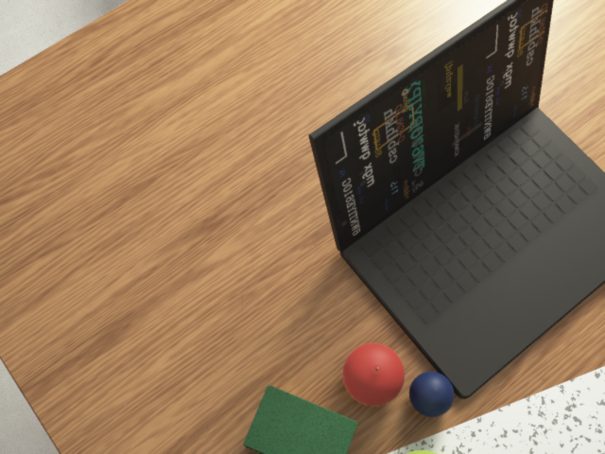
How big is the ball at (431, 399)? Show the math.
True size ≈ 4.3 cm
Edge pixels: (431, 372), (431, 416)
Size in pixels = 416 - 372 = 44 px
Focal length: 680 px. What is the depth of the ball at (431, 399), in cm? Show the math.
Distance from the camera = focal length · true size / size in pixels = 680 · 4.3 / 44 = 66.5 cm
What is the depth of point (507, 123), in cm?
79.9
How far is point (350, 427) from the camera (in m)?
0.658
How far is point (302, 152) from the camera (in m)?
0.810
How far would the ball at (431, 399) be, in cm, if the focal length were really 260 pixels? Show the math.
Distance from the camera = focal length · true size / size in pixels = 260 · 4.3 / 44 = 25.4 cm
